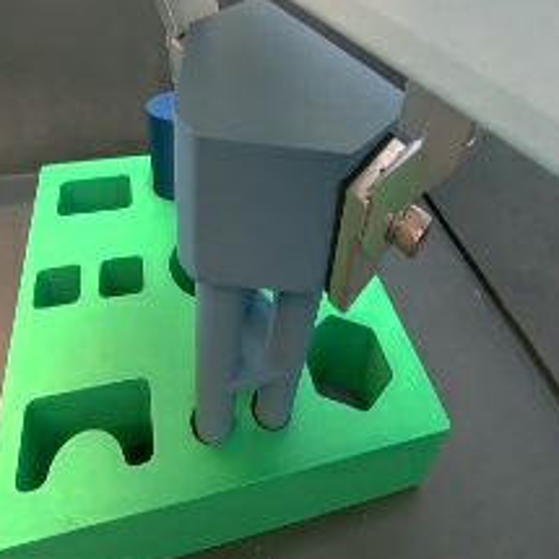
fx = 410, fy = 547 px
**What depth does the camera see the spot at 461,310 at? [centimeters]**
34.9

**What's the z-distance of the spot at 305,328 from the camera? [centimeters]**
16.6

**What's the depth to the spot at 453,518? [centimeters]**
24.6

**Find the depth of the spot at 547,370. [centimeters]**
31.9

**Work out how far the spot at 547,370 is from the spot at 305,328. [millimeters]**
249

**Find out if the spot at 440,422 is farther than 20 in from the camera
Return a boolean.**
false

